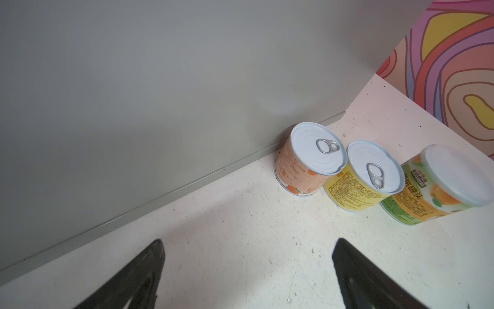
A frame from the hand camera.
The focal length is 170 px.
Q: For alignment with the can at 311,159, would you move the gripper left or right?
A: right
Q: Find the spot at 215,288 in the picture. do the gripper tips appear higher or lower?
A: higher
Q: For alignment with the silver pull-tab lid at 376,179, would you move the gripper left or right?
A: right
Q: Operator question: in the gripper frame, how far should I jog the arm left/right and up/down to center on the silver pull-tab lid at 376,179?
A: 6.2 inches right and 1.3 inches down
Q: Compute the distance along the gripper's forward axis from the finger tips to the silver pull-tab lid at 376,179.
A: approx. 4.3 inches
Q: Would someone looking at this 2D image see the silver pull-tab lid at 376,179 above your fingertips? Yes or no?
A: yes
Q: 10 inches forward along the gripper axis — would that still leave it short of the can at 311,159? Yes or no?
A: no
